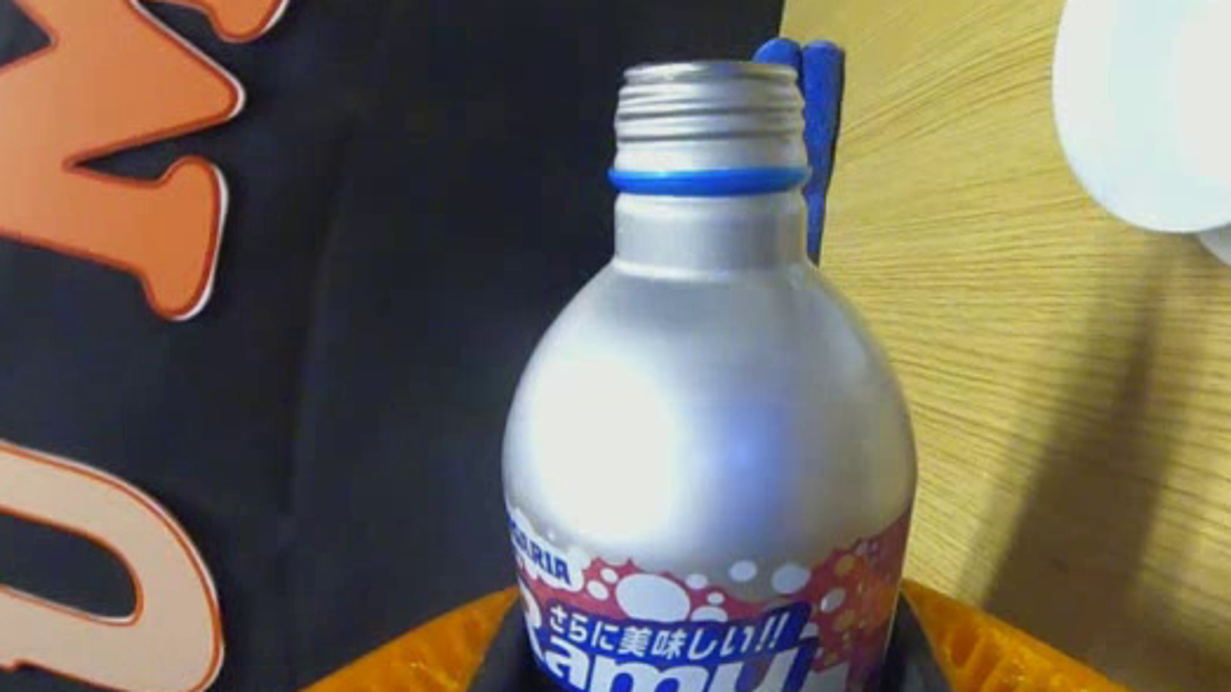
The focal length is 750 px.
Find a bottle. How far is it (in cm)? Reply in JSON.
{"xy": [707, 431], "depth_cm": 8.8}
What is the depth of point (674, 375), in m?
0.090
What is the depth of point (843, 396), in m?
0.094
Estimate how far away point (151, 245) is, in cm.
37.2
